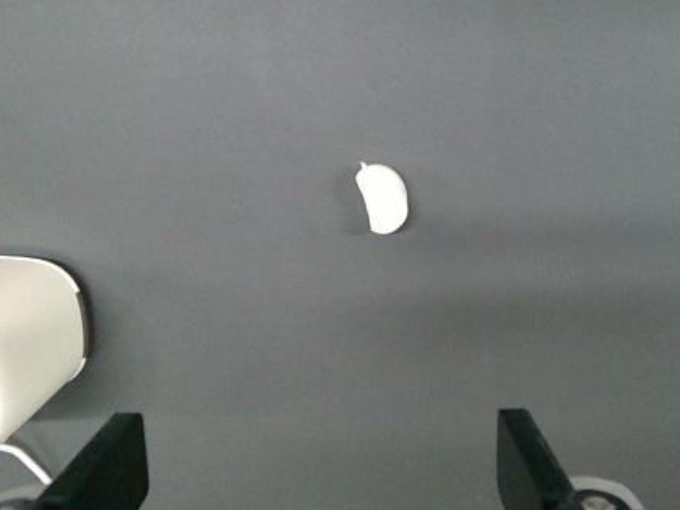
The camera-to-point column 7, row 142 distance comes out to fifty-eight centimetres.
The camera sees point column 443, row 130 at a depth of fifty-five centimetres.
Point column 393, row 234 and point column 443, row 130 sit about eleven centimetres from each other.
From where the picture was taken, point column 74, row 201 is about fifty-nine centimetres away.
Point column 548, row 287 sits fifty-nine centimetres from the camera.
